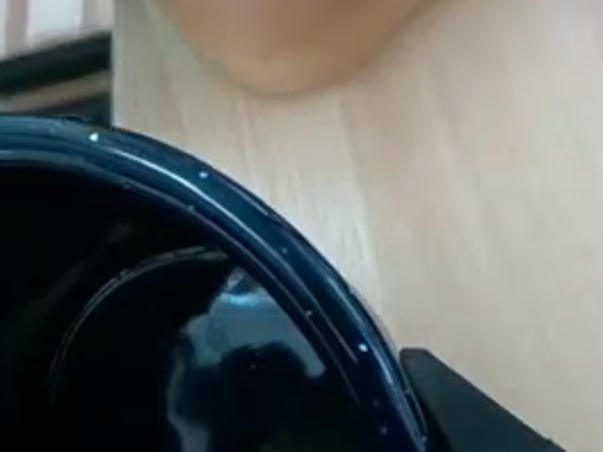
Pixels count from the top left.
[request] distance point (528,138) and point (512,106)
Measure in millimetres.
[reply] 14 millimetres
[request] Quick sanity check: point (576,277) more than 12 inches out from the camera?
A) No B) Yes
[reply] A
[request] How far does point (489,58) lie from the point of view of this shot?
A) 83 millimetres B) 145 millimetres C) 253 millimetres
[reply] C
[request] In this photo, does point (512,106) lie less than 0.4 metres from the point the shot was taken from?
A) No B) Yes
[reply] B
